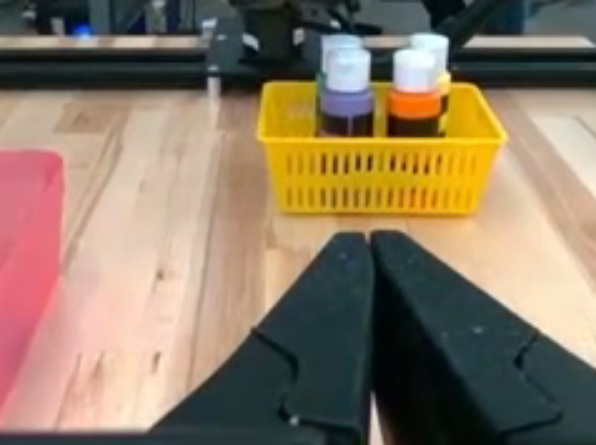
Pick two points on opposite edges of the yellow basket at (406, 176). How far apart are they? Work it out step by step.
Actual size: about 14.4 cm
Edge pixels: (264, 148), (499, 148)
Size in the image = 499 - 264 = 235 px
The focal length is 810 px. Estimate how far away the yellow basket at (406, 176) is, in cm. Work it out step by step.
Depth = focal length * actual size / size in the image = 810 * 14.4 / 235 = 49.6 cm
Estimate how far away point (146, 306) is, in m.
0.429
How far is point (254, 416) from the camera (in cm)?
5.9
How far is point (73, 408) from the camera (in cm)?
35.5
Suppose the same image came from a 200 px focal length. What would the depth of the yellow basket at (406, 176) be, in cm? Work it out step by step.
Depth = focal length * actual size / size in the image = 200 * 14.4 / 235 = 12.3 cm
